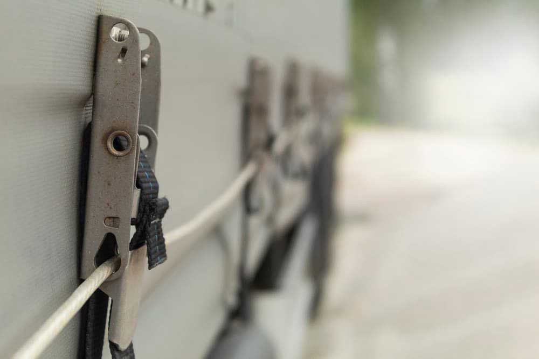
Input: What's the span of the metal latch at (121,163) along its longest direction? Use cm. Roughly is fine. Leave out the unit.
Output: 24
Input: Find the depth of the black webbing strap at (150,215). Use cm. Roughly is fine. Leave out the unit.
Output: 73
Input: Is the breadth of the metal latch at (121,163) smaller than 1.9 centimetres?
Output: No.
Input: The black webbing strap at (150,215): how wide? Use cm. Roughly is fine. Leave out the unit.
Output: 2
